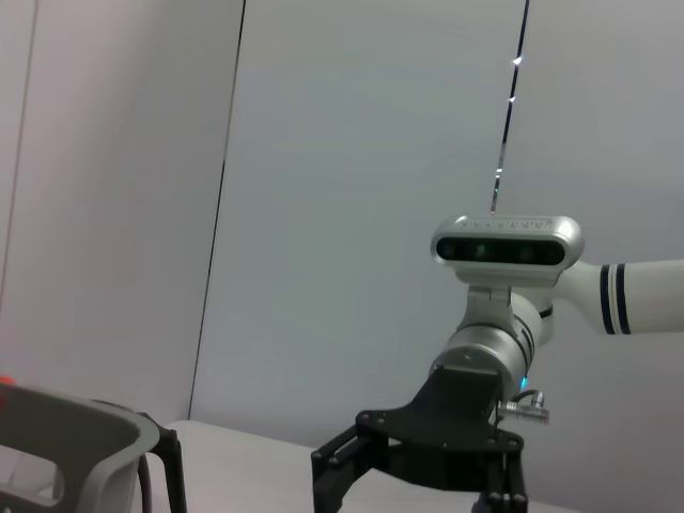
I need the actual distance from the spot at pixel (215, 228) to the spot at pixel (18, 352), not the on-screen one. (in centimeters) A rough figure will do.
About 39cm
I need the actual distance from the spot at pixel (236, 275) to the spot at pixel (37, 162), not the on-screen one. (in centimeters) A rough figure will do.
About 38cm
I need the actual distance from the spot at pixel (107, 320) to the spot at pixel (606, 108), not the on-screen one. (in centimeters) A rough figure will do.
About 69cm
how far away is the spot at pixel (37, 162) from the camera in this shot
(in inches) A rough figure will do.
About 24in
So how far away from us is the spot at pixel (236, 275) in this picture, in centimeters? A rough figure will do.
About 95cm
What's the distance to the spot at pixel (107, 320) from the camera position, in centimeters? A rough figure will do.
About 74cm
